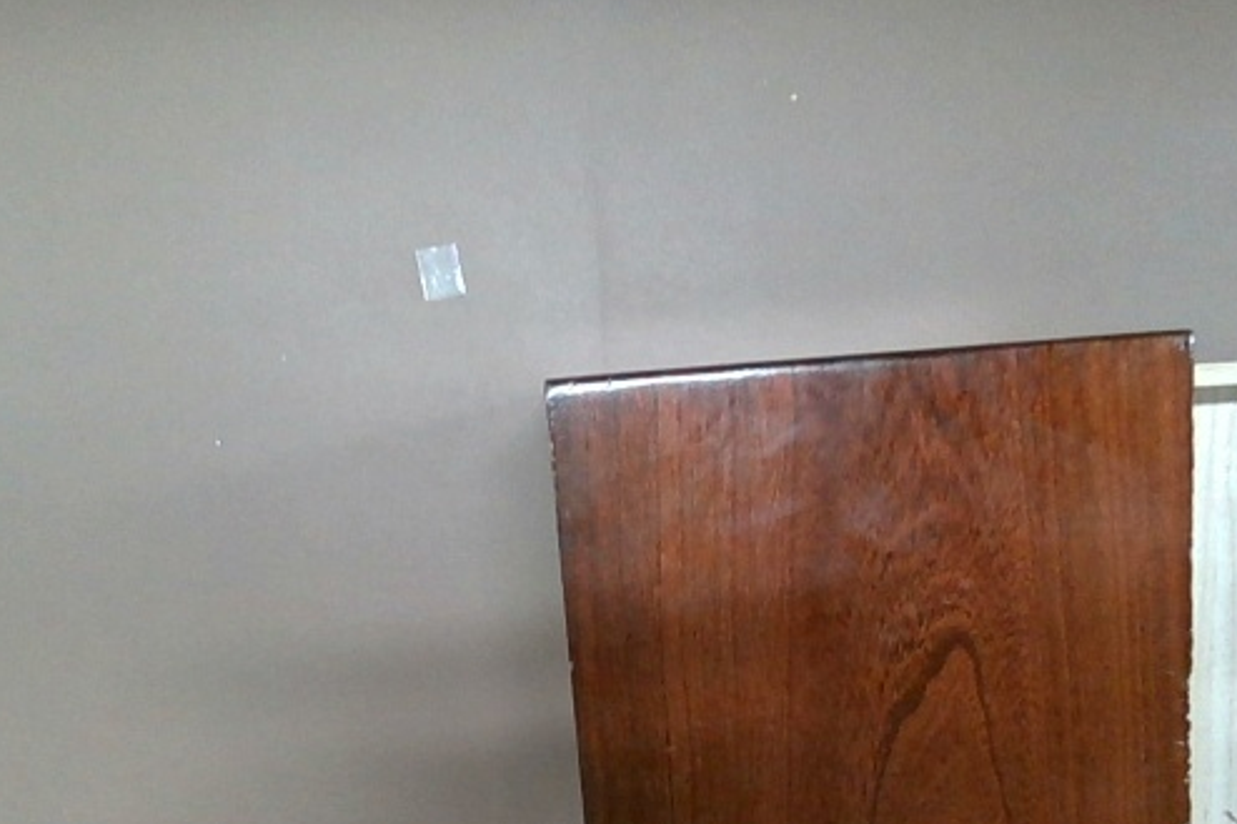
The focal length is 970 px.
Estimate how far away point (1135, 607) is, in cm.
39.3
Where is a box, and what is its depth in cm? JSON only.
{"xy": [890, 742], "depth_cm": 39.7}
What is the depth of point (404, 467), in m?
0.584
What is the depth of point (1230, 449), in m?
0.479
